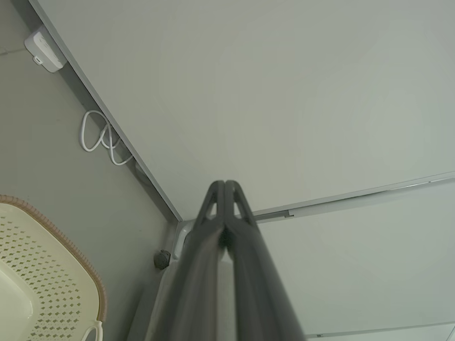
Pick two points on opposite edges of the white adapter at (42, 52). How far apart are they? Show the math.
Real size ≈ 6.9 cm
Edges: (33, 59), (55, 44)
Size in the image = √((55 − 33)² + (59 − 44)²) = 27 px
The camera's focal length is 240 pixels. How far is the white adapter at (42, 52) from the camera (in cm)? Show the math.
Distance from the camera = focal length × real size ÷ size in the image = 240 × 6.9 ÷ 27 = 61.3 cm
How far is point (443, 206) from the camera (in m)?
0.83
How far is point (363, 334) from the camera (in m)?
1.40
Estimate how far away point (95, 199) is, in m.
0.68
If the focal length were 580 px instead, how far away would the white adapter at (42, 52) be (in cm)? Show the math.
Distance from the camera = focal length × real size ÷ size in the image = 580 × 6.9 ÷ 27 = 148.2 cm
